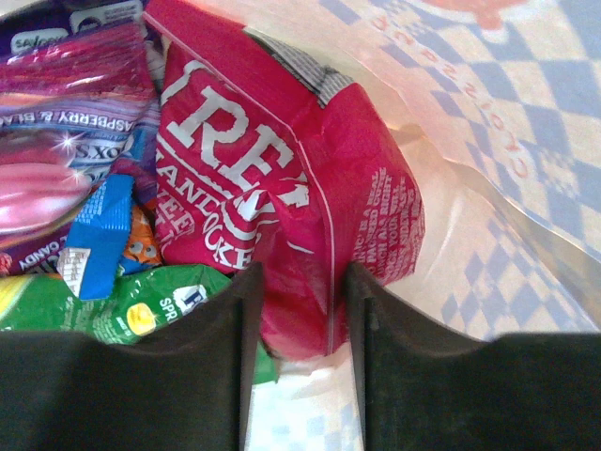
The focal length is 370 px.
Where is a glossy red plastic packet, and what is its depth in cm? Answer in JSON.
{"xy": [283, 178], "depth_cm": 13.7}
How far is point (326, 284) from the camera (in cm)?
13.5
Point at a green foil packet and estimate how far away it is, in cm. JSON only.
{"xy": [161, 305], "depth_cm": 16.3}
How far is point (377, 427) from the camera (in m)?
0.083
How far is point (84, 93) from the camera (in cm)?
14.3
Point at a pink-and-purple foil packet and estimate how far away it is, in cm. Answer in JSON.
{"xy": [66, 123], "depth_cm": 14.4}
